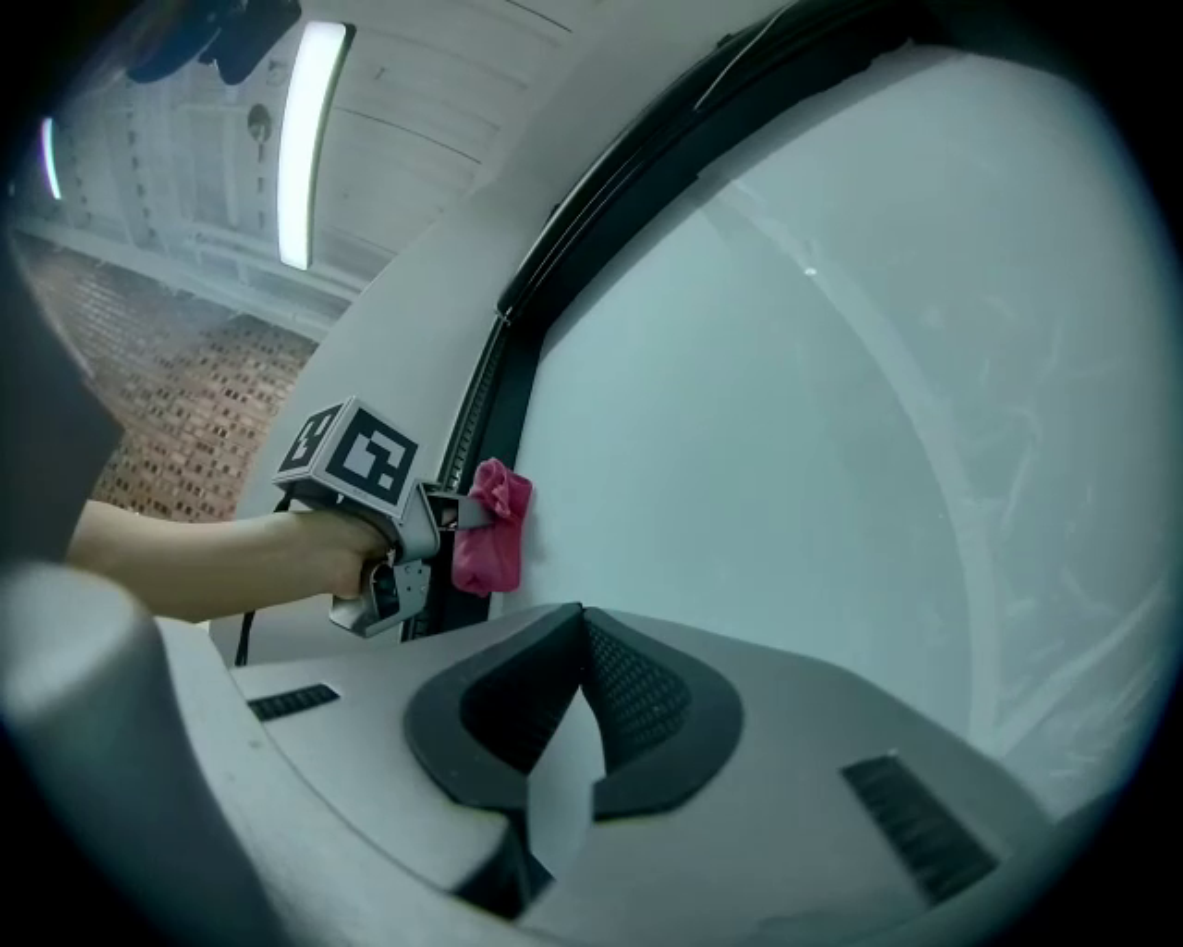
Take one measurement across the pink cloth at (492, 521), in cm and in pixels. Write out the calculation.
Actual size ≈ 14.6 cm
Edge pixels: (483, 596), (500, 460)
Size in pixels = √((500 − 483)² + (596 − 460)²) = 137 px
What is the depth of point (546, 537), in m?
0.270
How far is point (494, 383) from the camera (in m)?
0.441
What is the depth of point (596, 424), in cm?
26.5
